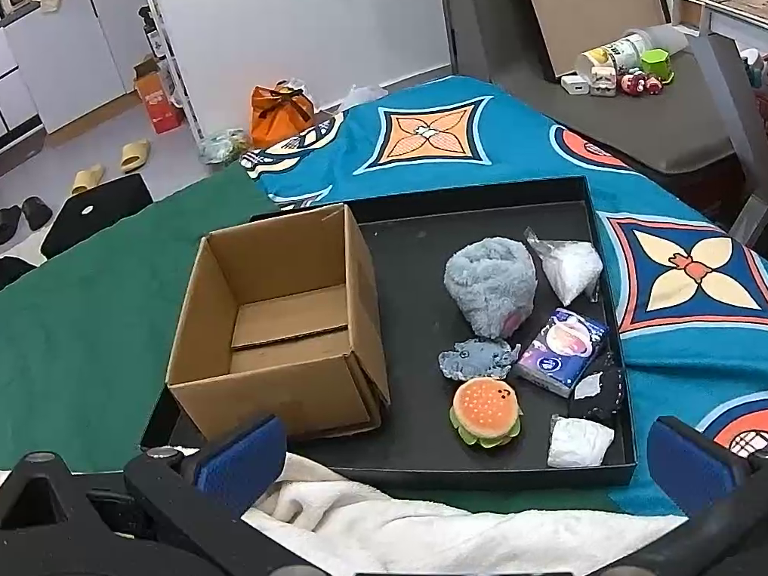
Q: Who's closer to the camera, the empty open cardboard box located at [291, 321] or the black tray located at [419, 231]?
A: empty open cardboard box
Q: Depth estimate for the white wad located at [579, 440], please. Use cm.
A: 36.2
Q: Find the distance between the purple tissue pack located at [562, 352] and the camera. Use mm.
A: 425
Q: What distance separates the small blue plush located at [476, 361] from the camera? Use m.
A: 0.429
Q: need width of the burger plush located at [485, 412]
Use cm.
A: 5.0
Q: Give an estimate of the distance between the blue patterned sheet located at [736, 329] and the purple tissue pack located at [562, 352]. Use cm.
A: 15.7
